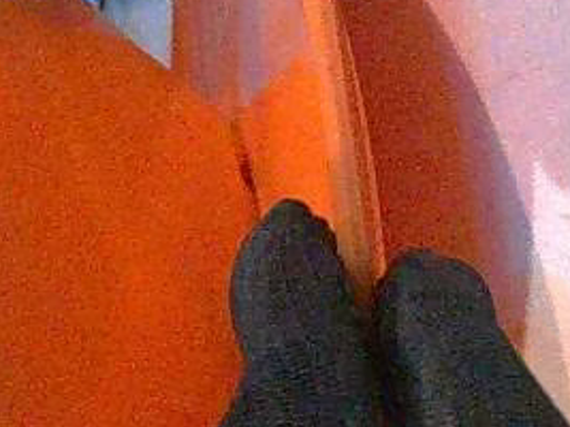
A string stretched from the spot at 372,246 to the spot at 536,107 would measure 37 millimeters.
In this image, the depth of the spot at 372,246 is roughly 105 millimeters.
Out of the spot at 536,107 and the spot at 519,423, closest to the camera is the spot at 519,423.
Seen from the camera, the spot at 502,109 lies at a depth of 131 millimeters.
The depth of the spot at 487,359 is 74 millimeters.
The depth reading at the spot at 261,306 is 84 millimeters.
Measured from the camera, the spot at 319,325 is 80 millimeters away.
